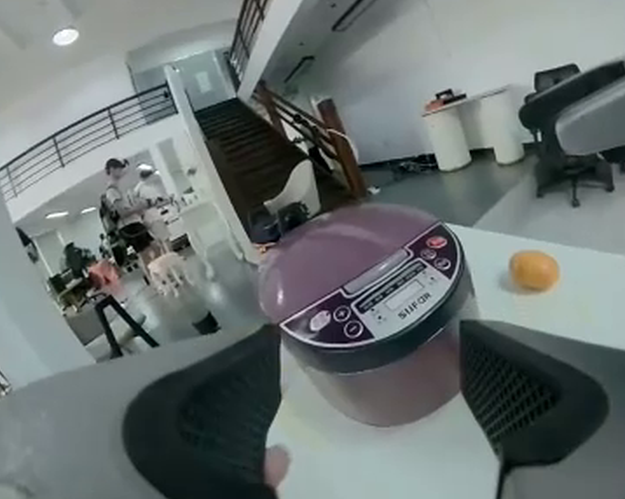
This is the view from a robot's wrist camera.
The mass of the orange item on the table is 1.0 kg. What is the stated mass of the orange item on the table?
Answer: The stated mass of the orange item is 1.0 kg.
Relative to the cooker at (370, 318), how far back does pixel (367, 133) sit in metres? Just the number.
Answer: 3.88
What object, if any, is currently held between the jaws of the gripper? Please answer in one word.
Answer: Nothing
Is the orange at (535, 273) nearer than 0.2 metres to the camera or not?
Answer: Nope
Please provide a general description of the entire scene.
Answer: A purple rice cooker with a control panel stands on a white table, with a small round orange item to its right and two dark gripper jaws in the foreground. Behind the table is a spacious indoor area with a dark staircase, railings, an office chair and another desk. People are standing in the background on the left.
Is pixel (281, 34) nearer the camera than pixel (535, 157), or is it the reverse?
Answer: pixel (535, 157)
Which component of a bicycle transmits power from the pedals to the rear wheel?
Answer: The chain, or sometimes a belt
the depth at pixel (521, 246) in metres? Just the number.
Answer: 0.47
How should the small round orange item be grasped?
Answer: It should be grasped gently around its sides, with light and even pressure, to avoid crushing it or letting it roll away.
